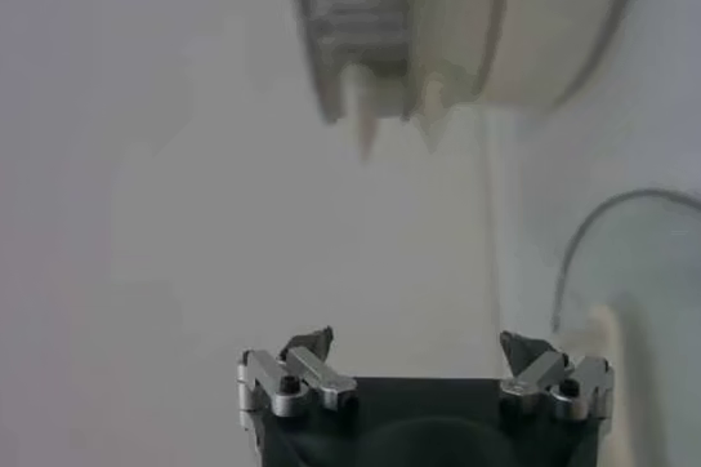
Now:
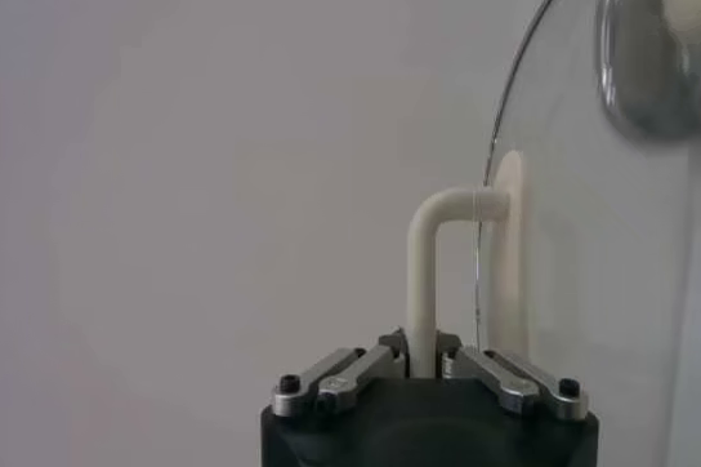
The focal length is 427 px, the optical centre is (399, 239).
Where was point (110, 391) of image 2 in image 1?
[6, 413]
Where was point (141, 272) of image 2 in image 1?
[28, 302]
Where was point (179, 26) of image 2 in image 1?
[43, 97]
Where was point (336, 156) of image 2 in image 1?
[185, 176]
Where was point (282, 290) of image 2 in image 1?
[154, 292]
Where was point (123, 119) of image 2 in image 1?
[0, 178]
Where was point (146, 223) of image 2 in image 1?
[29, 260]
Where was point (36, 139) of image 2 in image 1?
out of view
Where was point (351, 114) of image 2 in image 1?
[192, 140]
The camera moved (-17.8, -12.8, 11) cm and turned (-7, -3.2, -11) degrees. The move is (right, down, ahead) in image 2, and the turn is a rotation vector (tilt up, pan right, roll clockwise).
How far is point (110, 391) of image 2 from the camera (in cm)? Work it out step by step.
Match in image 1: (6, 413)
Lens distortion: small
With the camera's turn undone = (6, 413) rotated by (7, 3.2, 11) degrees = (40, 280)
Shift in y = 280 − 391 = -111 px
Pixels from centre = 280 − 239 = 41 px
Depth = (focal length × move down − pixels from centre × move ahead) / shift = (427 × (-12.8) − 41 × 11) / (-111) = (-5465.6 − 451) / (-111) = -5916.6 / (-111) = 53.3 cm
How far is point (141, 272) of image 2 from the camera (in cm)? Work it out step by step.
Match in image 1: (28, 302)
Lens distortion: small
With the camera's turn undone = (28, 302) rotated by (7, 3.2, 11) degrees = (68, 182)
Shift in y = 182 − 272 = -90 px
Pixels from centre = 182 − 239 = -57 px
Depth = (focal length × move down − pixels from centre × move ahead) / shift = (427 × (-12.8) − (-57) × 11) / (-90) = (-5465.6 − (-627)) / (-90) = -4838.6 / (-90) = 53.8 cm
